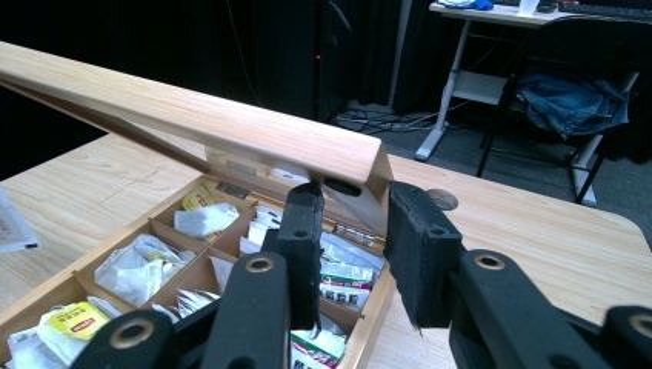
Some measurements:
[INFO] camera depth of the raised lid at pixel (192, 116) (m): 0.10
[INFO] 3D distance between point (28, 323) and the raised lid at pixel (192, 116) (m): 0.24
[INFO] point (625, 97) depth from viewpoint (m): 1.29
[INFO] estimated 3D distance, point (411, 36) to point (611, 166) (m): 1.39
